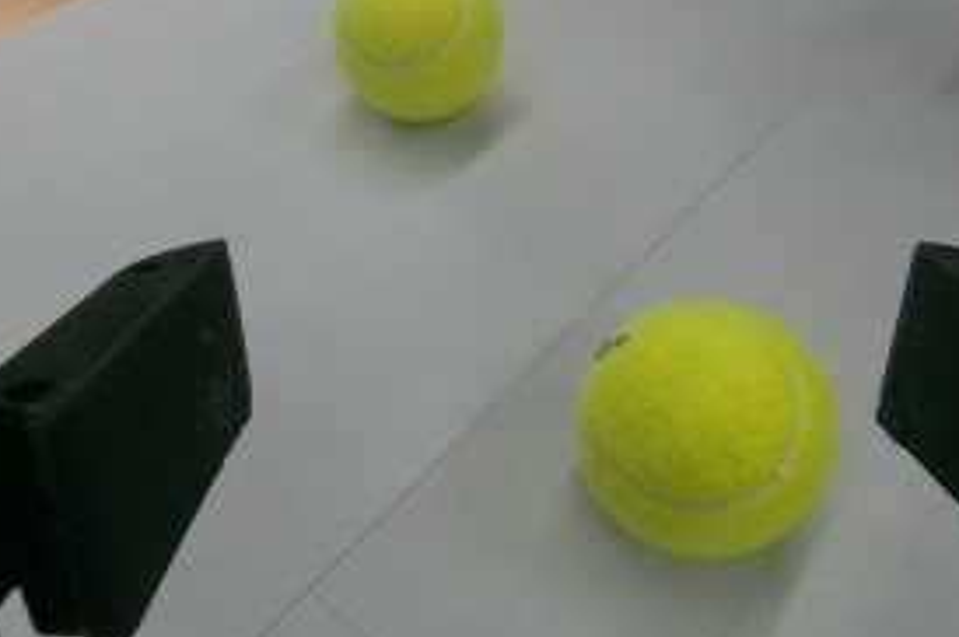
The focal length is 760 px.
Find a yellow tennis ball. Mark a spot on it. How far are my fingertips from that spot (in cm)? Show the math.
Where the fingertips would meet: pixel (551, 313), depth ≈ 10.8 cm
Yellow tennis ball: pixel (705, 425), depth ≈ 17.0 cm
Ahead = object depth - fingertip depth = 17.0 - 10.8 = 6.2 cm
Right of the fingertips ≈ 3.7 cm
Down from the fingertips ≈ 2.2 cm
Total distance = sqrt(ahead^2 + right^2 + down^2) = sqrt(6.2^2 + 3.7^2 + 2.2^2) = 7.5 cm
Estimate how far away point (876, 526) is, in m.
0.22
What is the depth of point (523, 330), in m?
0.26
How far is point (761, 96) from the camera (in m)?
0.34
